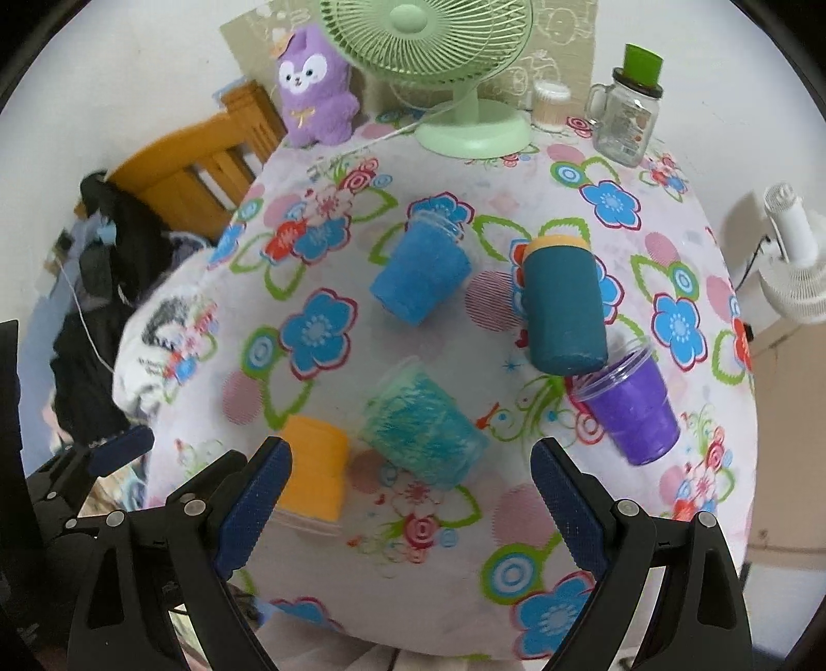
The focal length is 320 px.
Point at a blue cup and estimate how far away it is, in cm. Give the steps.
Location: (421, 276)
Endpoints: (387, 309), (451, 235)
Size in pixels = sqrt((451 - 387)^2 + (309 - 235)^2) = 98 px
Actual size ≈ 7.8 cm
Depth = focal length * actual size / size in pixels = 320 * 7.8 / 98 = 25.5 cm
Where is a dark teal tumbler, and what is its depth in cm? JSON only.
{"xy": [563, 305], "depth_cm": 21.3}
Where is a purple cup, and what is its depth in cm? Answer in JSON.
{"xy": [633, 411], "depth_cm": 17.3}
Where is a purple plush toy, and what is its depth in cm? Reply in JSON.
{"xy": [315, 88], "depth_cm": 33.0}
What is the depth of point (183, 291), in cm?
52.0
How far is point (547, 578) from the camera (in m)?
0.190
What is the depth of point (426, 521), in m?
0.226
